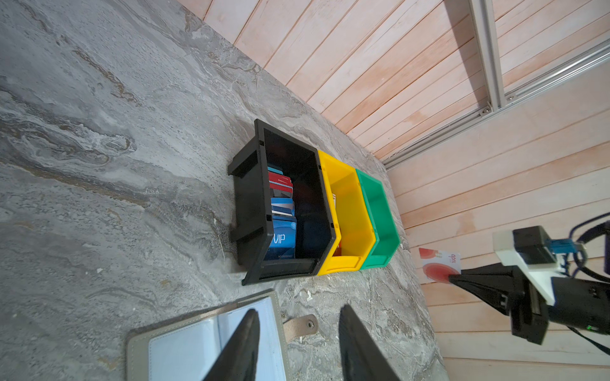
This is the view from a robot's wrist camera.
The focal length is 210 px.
Q1. To get the red circle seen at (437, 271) over to the black plastic bin seen at (272, 148), would it have to go right or left in the image?
A1. left

Q2. With the gripper fingers opening to 8 cm, is the black plastic bin seen at (272, 148) too wide to fit between them?
A2. yes

Q3. The direction from the red circle to the black plastic bin seen at (272, 148) in the image: down or up?
A3. up

